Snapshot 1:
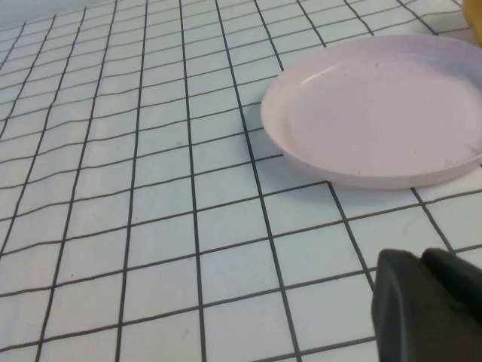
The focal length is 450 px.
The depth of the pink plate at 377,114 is 35.0 centimeters.
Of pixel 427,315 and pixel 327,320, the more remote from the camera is pixel 327,320.
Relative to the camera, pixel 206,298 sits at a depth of 26.3 centimeters.
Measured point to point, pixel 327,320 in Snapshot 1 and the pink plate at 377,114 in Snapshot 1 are 18.0 centimeters apart.
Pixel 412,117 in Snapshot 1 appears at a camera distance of 33.8 centimeters.
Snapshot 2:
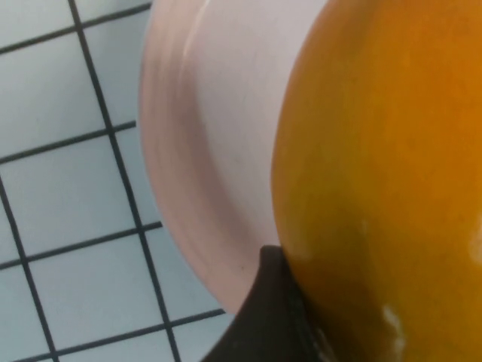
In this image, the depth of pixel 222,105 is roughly 17.6 centimeters.
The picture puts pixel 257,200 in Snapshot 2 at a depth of 17.8 centimeters.
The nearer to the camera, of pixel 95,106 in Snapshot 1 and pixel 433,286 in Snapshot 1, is pixel 433,286 in Snapshot 1.
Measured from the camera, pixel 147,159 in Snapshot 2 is 16.6 centimeters away.
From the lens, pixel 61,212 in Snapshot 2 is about 18.5 centimeters away.
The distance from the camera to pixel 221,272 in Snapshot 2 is 17.0 centimeters.
